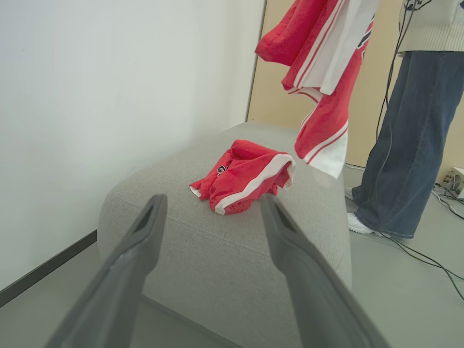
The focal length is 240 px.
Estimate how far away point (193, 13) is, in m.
1.01
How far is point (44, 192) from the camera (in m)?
0.62
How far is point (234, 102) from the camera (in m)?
1.77
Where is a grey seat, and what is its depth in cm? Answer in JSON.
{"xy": [215, 281], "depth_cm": 42.2}
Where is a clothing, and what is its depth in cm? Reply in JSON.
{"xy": [432, 81], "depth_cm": 68.2}
